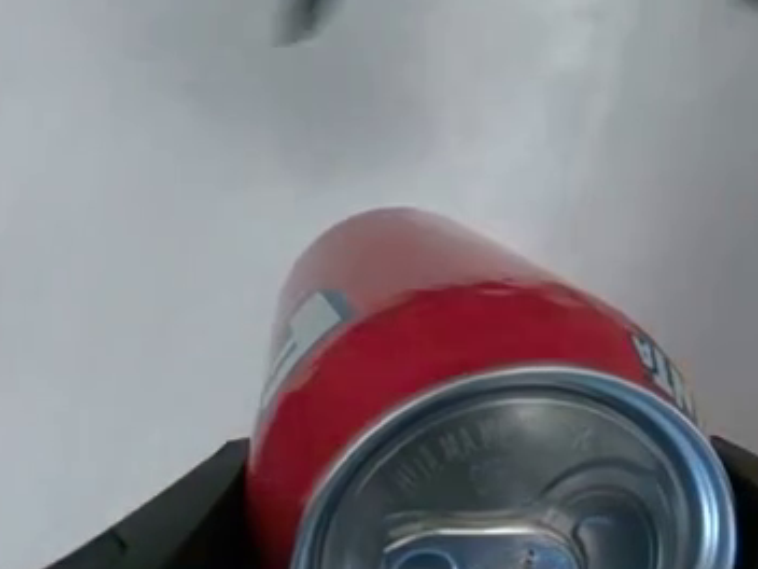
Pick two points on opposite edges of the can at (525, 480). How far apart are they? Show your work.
Real size ≈ 5.8 cm
Endpoints: (248, 480), (726, 480)
Size in the image = 726 − 248 = 478 px
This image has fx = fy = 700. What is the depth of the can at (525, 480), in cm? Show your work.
Distance = focal length × real size ÷ size in the image = 700 × 5.8 ÷ 478 = 8.5 cm
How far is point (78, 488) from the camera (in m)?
0.32
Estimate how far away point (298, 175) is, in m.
0.33
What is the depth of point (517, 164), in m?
0.33
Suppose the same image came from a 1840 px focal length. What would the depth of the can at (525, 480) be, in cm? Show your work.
Distance = focal length × real size ÷ size in the image = 1840 × 5.8 ÷ 478 = 22.3 cm
